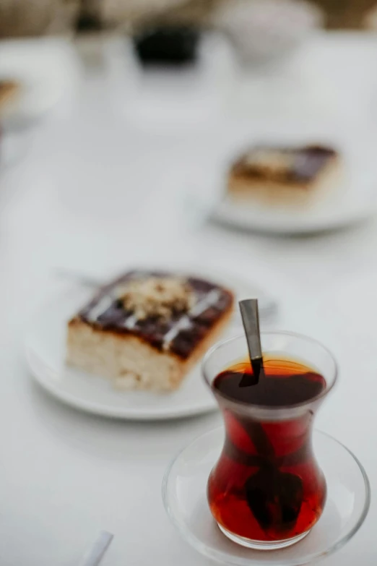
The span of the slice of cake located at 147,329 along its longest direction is 110 millimeters.
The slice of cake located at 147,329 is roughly 78 millimeters across.
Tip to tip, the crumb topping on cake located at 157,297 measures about 49 millimeters.
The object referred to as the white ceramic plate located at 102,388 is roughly 153 millimeters long.
